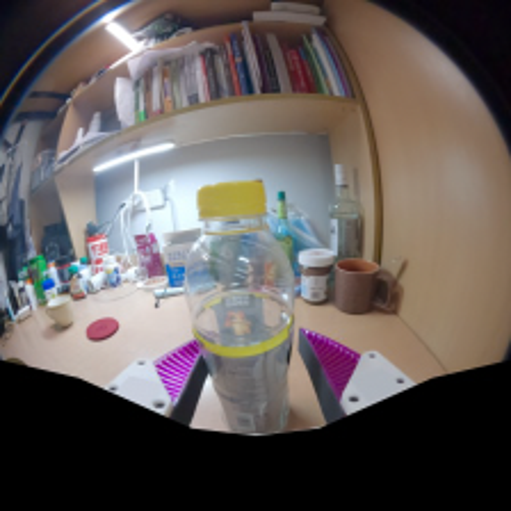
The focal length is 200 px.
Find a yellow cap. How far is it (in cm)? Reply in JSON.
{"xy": [236, 197], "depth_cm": 9.9}
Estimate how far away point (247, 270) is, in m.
0.10
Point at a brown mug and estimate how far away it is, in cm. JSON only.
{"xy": [361, 284], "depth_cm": 35.0}
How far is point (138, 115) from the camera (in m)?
0.38
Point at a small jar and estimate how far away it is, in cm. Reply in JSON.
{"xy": [315, 265], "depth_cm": 40.7}
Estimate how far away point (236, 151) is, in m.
0.72
